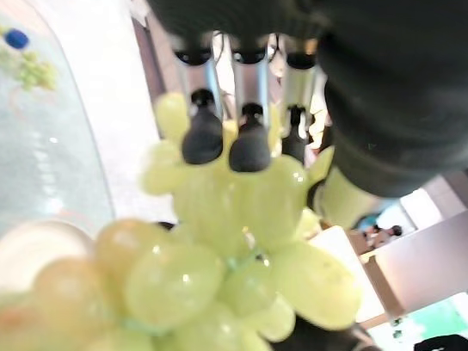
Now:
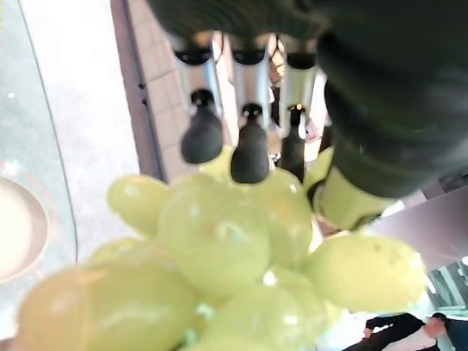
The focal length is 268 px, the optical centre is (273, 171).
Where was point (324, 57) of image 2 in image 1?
on the gripper
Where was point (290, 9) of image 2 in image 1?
on the gripper
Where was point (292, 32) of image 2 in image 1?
on the gripper
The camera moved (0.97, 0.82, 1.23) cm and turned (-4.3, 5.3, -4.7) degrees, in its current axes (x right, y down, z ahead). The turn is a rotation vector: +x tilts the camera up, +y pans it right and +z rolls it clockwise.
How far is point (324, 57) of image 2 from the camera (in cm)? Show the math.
Match in image 1: it moves with the camera, so can't triangulate
Depth by eye ≈ 6.3 cm
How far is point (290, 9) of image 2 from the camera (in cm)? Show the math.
Match in image 1: it moves with the camera, so can't triangulate
Depth by eye ≈ 6.2 cm
